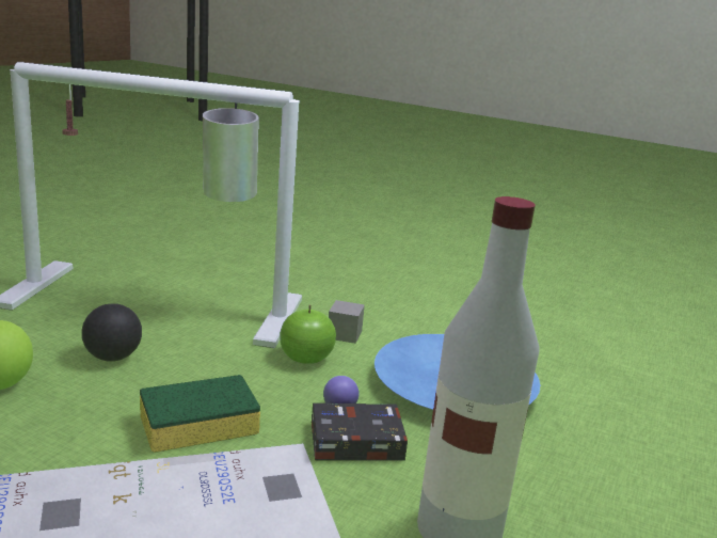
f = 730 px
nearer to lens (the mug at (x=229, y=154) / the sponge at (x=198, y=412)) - the sponge
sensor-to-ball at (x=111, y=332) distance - 83.3 cm
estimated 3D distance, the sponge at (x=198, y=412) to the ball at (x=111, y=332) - 17.9 cm
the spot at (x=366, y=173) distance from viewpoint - 189.2 cm
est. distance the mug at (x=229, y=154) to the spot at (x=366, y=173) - 103.8 cm
